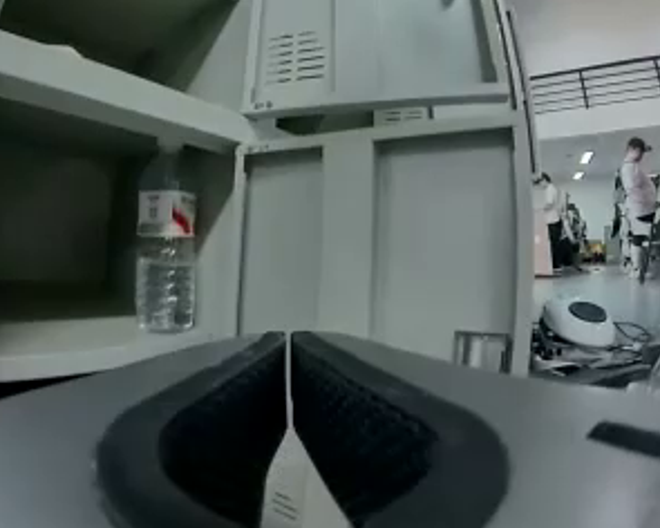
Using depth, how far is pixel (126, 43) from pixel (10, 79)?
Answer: About 41.5 cm.
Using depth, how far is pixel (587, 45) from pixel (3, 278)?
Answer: About 737.9 cm.
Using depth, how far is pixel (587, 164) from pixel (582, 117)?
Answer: About 94.5 cm.
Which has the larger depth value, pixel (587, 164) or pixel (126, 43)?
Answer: Pixel (587, 164).
